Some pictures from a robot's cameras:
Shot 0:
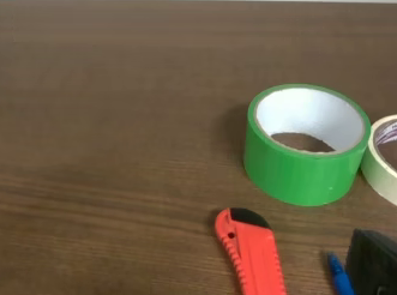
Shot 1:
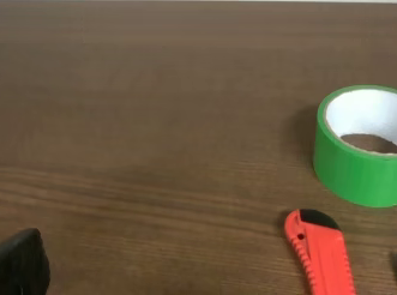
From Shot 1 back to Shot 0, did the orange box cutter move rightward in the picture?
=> no
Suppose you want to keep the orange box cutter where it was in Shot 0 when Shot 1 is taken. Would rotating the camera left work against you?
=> yes
